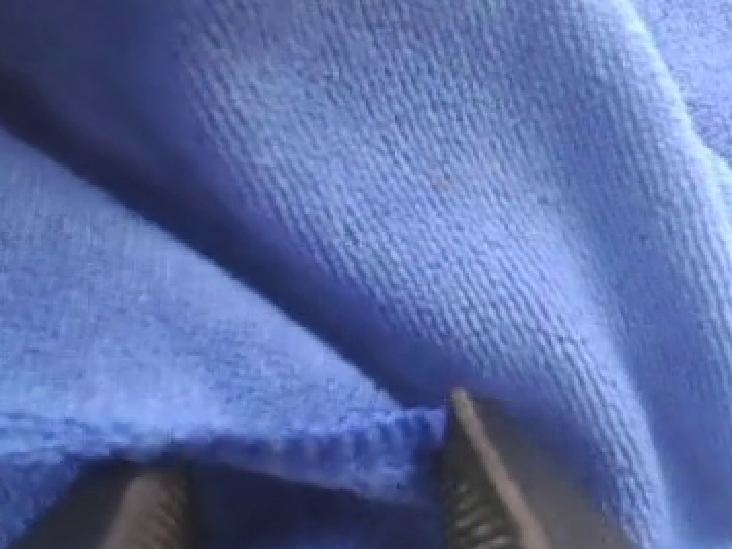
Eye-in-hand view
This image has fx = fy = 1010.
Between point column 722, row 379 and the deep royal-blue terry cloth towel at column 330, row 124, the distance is six centimetres.
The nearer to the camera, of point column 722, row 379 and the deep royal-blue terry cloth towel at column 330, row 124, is the deep royal-blue terry cloth towel at column 330, row 124.
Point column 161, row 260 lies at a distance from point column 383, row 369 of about three centimetres.
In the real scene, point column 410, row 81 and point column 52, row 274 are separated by five centimetres, point to point.
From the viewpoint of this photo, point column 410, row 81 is eleven centimetres away.
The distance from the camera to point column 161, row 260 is twelve centimetres.
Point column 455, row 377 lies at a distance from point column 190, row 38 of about five centimetres.
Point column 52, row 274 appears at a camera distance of eleven centimetres.
